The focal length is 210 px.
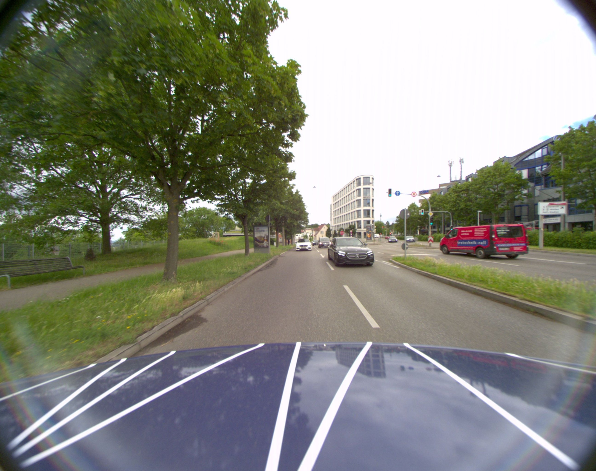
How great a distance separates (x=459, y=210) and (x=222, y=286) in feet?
178

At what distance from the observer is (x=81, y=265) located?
10.9 meters

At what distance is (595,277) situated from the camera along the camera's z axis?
25.4 ft

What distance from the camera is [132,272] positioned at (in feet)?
33.1

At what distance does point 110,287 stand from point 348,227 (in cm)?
7476

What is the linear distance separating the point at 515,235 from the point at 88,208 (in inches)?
797

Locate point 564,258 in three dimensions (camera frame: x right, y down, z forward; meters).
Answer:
(16.44, 1.28, 12.95)

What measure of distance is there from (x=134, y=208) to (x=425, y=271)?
2051 cm

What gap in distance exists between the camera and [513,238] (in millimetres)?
10316

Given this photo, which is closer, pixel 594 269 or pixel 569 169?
pixel 594 269

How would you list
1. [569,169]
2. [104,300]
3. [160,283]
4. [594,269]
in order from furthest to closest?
[569,169]
[594,269]
[160,283]
[104,300]

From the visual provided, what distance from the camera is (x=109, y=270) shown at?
1048cm

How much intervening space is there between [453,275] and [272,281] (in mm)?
6233

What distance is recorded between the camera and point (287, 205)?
90.4 ft

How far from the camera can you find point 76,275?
322 inches

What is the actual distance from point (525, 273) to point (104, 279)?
17.2 m

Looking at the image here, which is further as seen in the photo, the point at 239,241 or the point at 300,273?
the point at 239,241

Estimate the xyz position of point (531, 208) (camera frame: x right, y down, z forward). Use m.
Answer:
(42.29, -5.37, 38.10)

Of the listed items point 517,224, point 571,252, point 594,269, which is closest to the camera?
point 594,269

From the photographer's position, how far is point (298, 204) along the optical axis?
28104mm

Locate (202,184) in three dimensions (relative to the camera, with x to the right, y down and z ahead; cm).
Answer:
(-302, -167, 656)

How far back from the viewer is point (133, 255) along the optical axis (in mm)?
14433

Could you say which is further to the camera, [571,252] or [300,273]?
[571,252]
